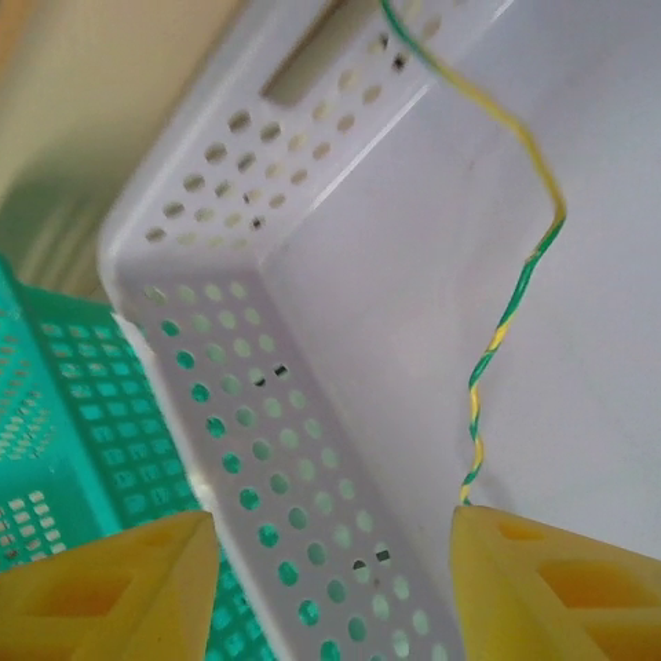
What is the lateral distance, with direction, from the gripper tips to the teal basket located at (x=28, y=448)? (Unit: millimeters) Left by 209 mm
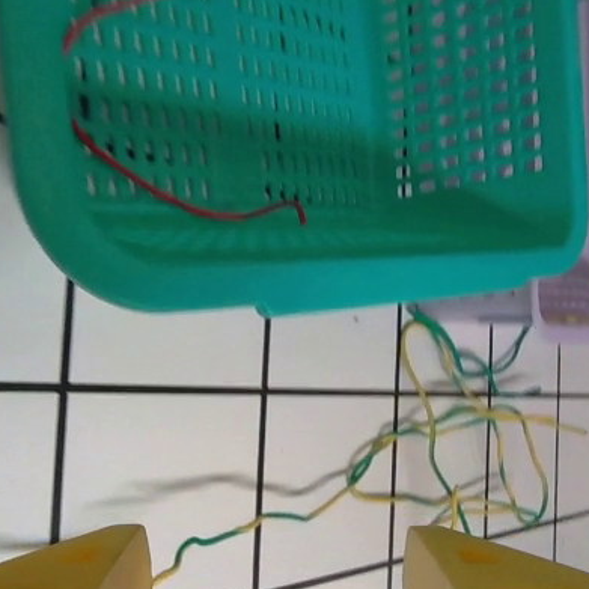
What is the lateral distance, with direction, from the gripper tips to the teal basket located at (x=407, y=103)? (Unit: millimeters) Right by 73 mm
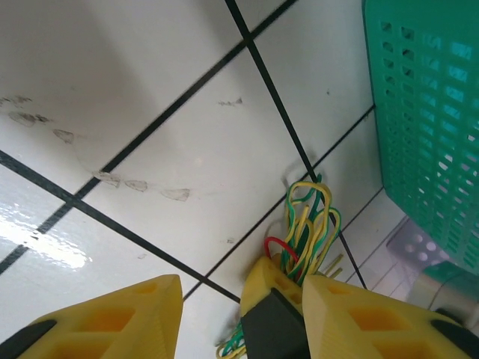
What is the lateral distance, with direction, from the gripper tips to the teal basket located at (x=423, y=41)? (Unit: millimeters) Right by 80 mm
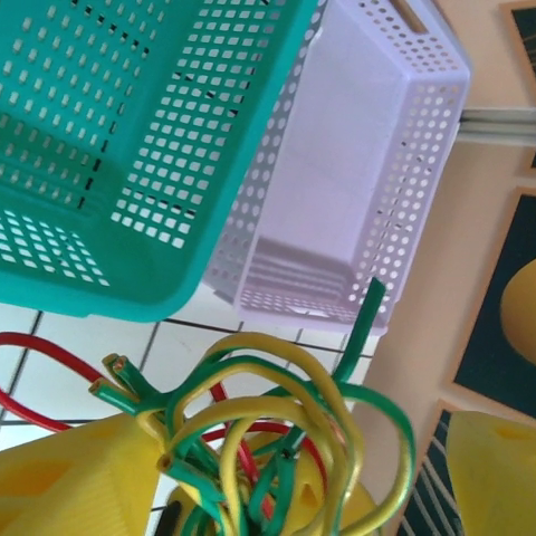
What is the lateral distance, with direction, from the gripper tips to the teal basket located at (x=105, y=120)? (Unit: millimeters) Left by 144 mm
